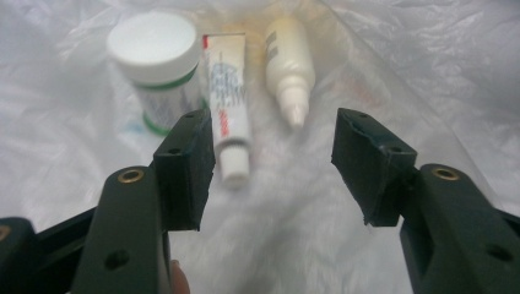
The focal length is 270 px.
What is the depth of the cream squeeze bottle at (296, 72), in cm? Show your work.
Actual size ≈ 3.2 cm
Opposite edges: (265, 72), (314, 72)
Size in the image = 314 - 265 = 49 px
Distance from the camera = focal length * actual size / size in the image = 270 * 3.2 / 49 = 17.6 cm
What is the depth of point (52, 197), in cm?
13.4
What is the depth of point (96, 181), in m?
0.139
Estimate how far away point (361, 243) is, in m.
0.129
